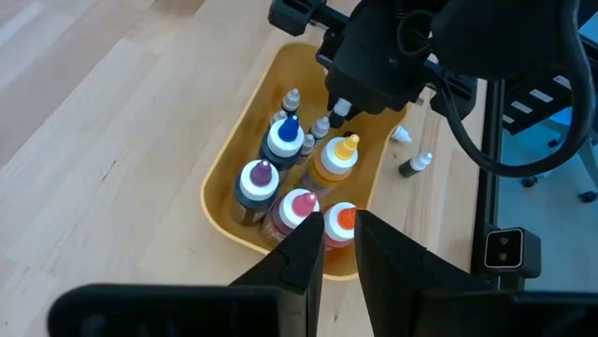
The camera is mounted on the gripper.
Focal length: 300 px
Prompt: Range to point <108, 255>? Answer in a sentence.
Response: The distance between the lens and point <108, 255> is 259mm.

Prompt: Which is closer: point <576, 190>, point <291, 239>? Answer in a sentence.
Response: Between point <576, 190> and point <291, 239>, the one more in the foreground is point <291, 239>.

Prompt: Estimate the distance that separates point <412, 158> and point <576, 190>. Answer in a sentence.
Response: Measured in 3D, the distance from point <412, 158> to point <576, 190> is 1901mm.

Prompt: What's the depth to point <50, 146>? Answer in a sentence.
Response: The camera sees point <50, 146> at a depth of 277mm.

